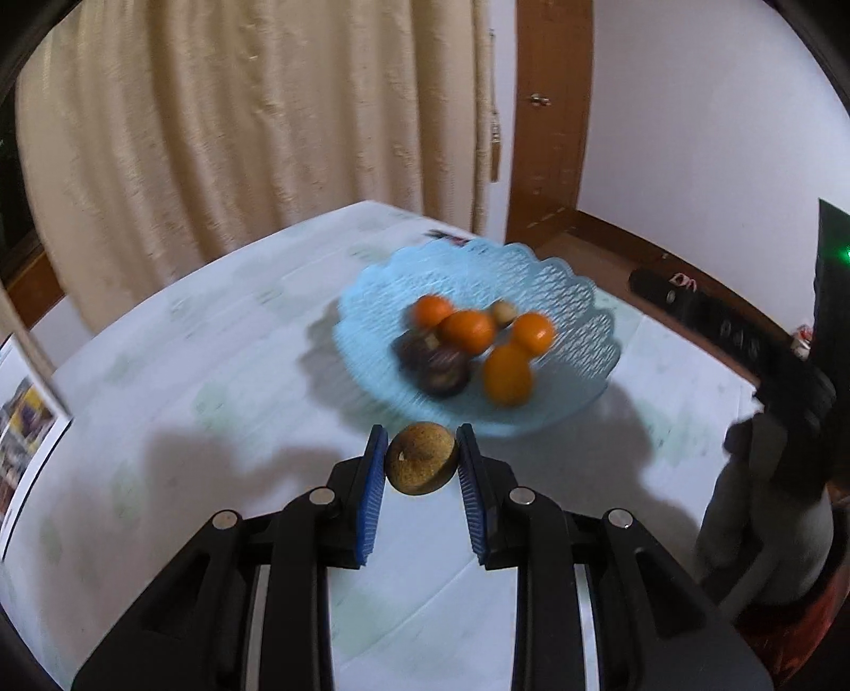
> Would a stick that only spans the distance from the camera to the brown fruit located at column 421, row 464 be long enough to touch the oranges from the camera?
no
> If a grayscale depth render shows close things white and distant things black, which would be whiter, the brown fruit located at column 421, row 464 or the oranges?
the brown fruit
